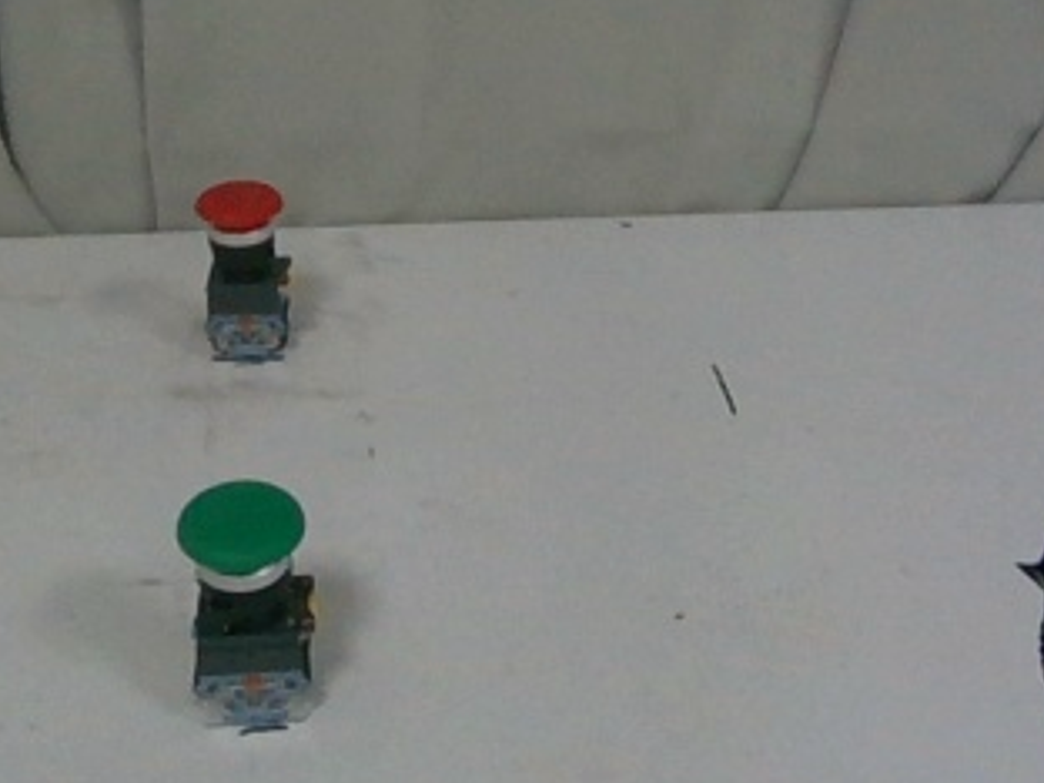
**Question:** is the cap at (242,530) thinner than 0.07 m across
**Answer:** yep

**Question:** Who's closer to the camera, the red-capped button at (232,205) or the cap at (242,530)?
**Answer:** the cap

